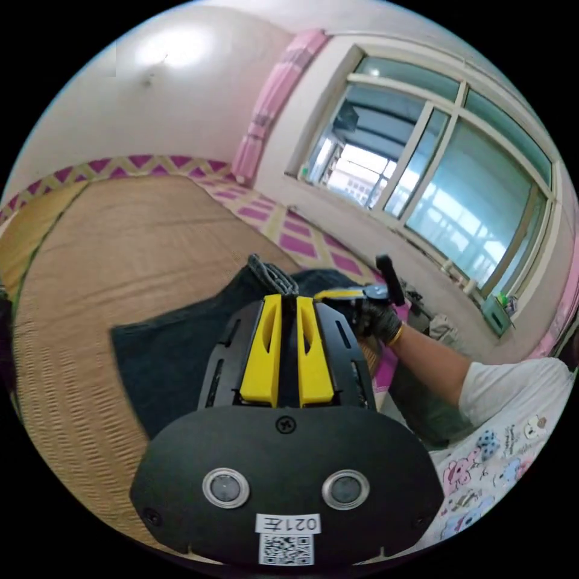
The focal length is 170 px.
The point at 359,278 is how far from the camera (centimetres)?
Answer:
I'd estimate 103.1 centimetres.
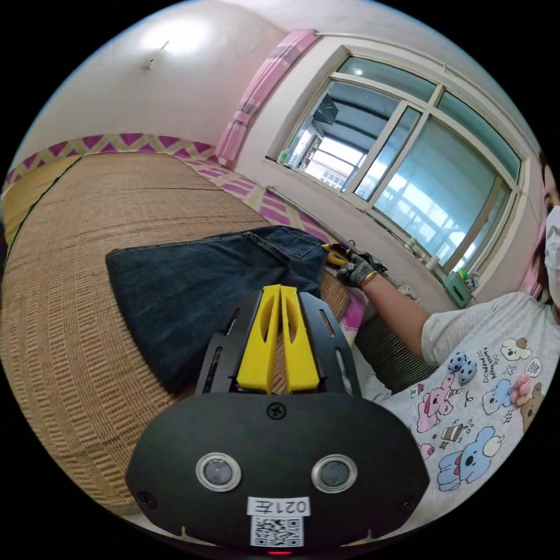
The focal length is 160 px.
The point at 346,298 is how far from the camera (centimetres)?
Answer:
I'd estimate 67.2 centimetres.
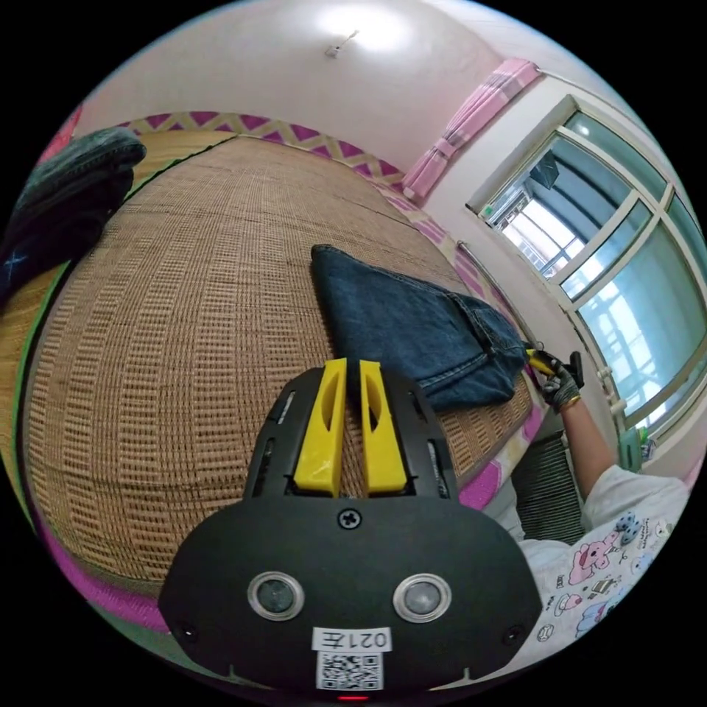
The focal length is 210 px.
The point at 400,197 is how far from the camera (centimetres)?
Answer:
I'd estimate 177.2 centimetres.
